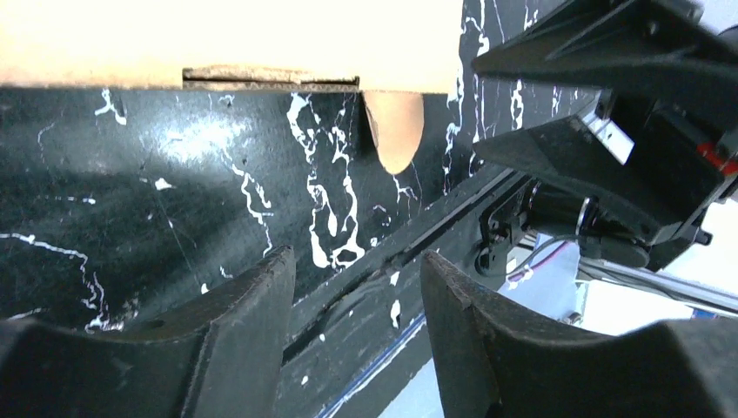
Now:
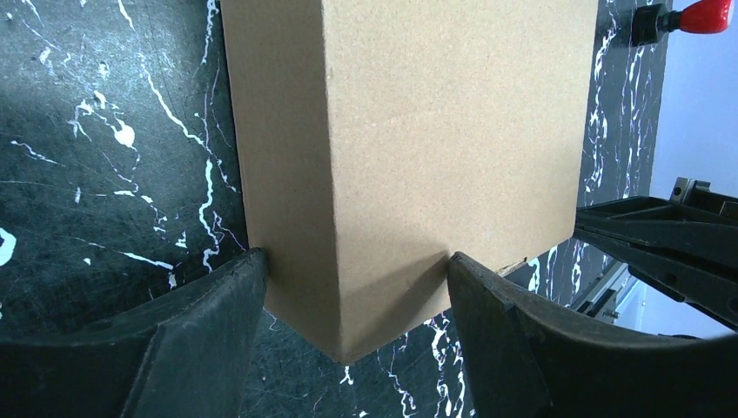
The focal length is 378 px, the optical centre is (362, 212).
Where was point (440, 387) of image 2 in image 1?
[314, 188]
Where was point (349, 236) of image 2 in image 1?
out of view
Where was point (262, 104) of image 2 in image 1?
out of view
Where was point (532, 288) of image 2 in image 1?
[453, 97]
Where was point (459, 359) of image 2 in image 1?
[343, 157]
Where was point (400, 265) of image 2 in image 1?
out of view
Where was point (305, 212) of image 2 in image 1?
out of view
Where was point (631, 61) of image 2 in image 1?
out of view
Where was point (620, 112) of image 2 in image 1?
out of view
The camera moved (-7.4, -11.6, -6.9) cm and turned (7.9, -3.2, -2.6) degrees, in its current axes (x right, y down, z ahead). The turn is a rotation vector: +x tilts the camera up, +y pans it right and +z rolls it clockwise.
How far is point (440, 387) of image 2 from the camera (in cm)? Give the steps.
In image 1: (314, 188)
Lens distortion: small
With the camera's turn undone = (314, 188) rotated by (-7.9, 3.2, 2.6) degrees = (335, 239)
Parallax in y = 239 - 387 = -148 px
Pixels from centre = 239 - 212 = 27 px
Depth = (focal length × move down - pixels from centre × move ahead) / parallax = (378 × (-11.6) - 27 × (-6.9)) / (-148) = (-4384.8 - (-186.3)) / (-148) = -4198.5 / (-148) = 28.4 cm
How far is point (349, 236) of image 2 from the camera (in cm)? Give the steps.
In image 1: out of view, so can't triangulate
Depth by eye ≈ 11.7 cm
